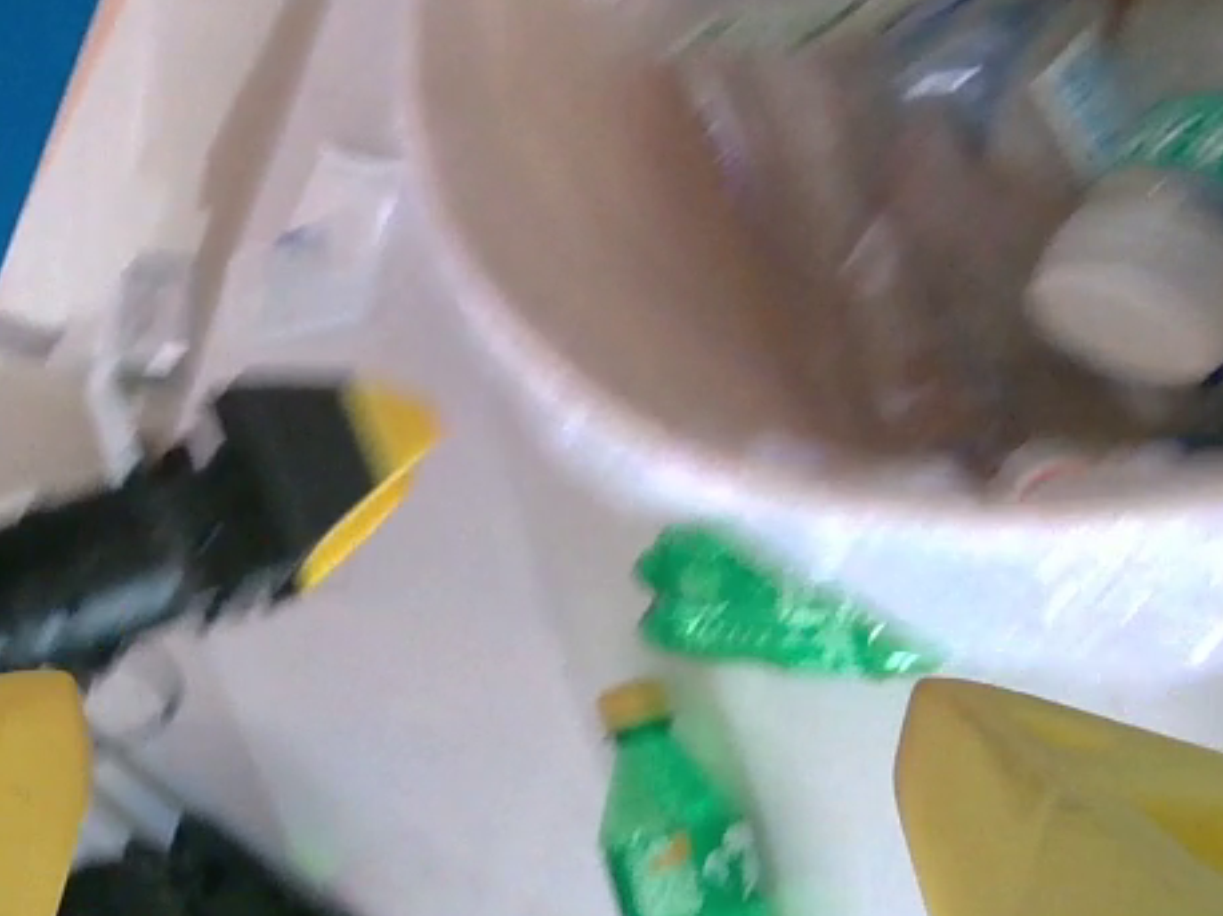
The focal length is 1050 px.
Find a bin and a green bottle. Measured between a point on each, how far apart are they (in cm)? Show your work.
Bin: pixel (503, 124), depth ≈ 26.5 cm
Green bottle: pixel (676, 845), depth ≈ 40.3 cm
Offset across the image ≈ 25.7 cm
Depth offset = 40.3 - 26.5 = 13.8 cm
Total distance = √(offset across the image² + depth offset²) = √(25.7² + 13.8²) = 29.2 cm
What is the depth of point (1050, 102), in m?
0.250
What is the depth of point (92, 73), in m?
0.734
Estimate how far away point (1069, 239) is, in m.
0.223
